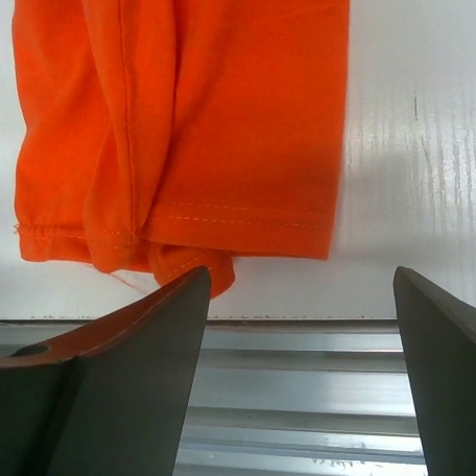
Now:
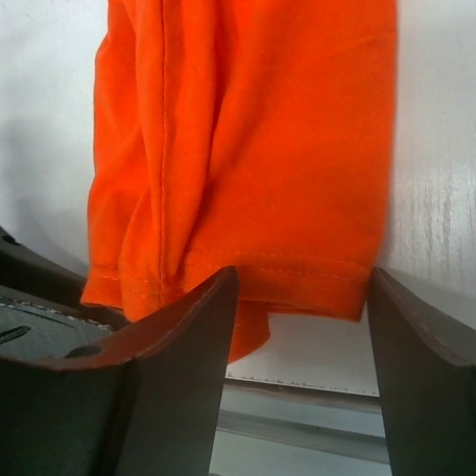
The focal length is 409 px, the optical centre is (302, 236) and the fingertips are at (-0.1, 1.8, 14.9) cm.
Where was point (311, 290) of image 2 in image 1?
[281, 238]
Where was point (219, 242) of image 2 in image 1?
[187, 195]
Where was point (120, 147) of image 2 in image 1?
[59, 92]
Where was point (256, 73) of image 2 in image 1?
[215, 29]
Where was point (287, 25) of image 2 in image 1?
out of view
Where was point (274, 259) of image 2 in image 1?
[243, 211]
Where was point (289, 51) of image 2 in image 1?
[247, 9]
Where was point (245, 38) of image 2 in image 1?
out of view
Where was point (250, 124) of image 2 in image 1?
[210, 79]
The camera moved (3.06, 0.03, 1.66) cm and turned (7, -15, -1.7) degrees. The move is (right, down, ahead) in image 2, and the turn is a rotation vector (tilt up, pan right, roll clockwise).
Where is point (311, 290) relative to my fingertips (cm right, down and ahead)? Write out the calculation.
In image 1: (281, 238)
Lens distortion: small
Without the rotation = (281, 238) rotated by (-7, 15, 1.7) degrees = (389, 290)
Shift in x = 389 − 311 = 78 px
Pixels from centre = 389 − 302 = 87 px
Depth = (focal length × move right − pixels from centre × move ahead) / shift = (409 × 3.06 − 87 × 1.66) / 78 = (1251.54 − 144.42) / 78 = 1107.12 / 78 = 14.2 cm
Right of the camera = (x − centre x) × depth / focal length = (311 − 302) × 14.2 / 409 = 0.3 cm
Down from the camera = (y − centre y) × depth / focal length = (290 − 236) × 14.2 / 409 = 1.9 cm
From the fingertips = (right, down, depth) − fingertips = (0.3, 1.9, 14.2) − (-0.1, 1.8, 14.9) = (0.4, 0.1, -0.7) cm
Between the fingers? yes
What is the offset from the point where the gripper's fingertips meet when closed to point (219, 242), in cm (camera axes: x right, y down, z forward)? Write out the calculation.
In image 1: (187, 195)
Lens distortion: small
Without the rotation = (187, 195) rotated by (-7, 15, 1.7) degrees = (298, 244)
Shift in x = 298 − 219 = 79 px
Pixels from centre = 298 − 302 = -4 px
Depth = (focal length × move right − pixels from centre × move ahead) / shift = (409 × 3.06 − (-4) × 1.66) / 79 = (1251.54 − (-6.64)) / 79 = 1258.18 / 79 = 15.9 cm
Right of the camera = (x − centre x) × depth / focal length = (219 − 302) × 15.9 / 409 = -3.2 cm
Down from the camera = (y − centre y) × depth / focal length = (242 − 236) × 15.9 / 409 = 0.2 cm
From the fingertips = (right, down, depth) − fingertips = (-3.2, 0.2, 15.9) − (-0.1, 1.8, 14.9) = (-3.1, -1.6, 1.0) cm
Between the fingers? no
